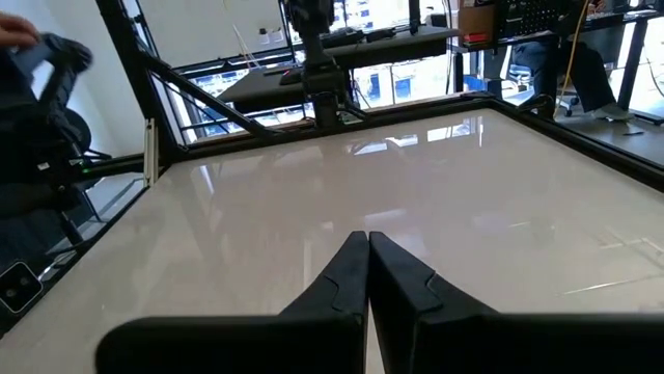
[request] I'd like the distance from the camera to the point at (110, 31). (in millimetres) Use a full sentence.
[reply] The point at (110, 31) is at a depth of 634 millimetres.
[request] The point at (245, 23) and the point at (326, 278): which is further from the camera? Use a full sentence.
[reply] Of the point at (245, 23) and the point at (326, 278), the more remote from the camera is the point at (245, 23).
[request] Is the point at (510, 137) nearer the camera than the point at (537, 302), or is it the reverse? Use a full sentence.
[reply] Of the point at (510, 137) and the point at (537, 302), the one in front from the camera's view is the point at (537, 302).
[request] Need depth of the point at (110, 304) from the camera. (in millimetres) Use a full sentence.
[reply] The photo places the point at (110, 304) at a depth of 359 millimetres.
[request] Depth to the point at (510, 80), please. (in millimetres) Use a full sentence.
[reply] The scene depth at the point at (510, 80) is 2877 millimetres.
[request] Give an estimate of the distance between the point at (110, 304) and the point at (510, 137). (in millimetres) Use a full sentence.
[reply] A string stretched from the point at (110, 304) to the point at (510, 137) would measure 632 millimetres.
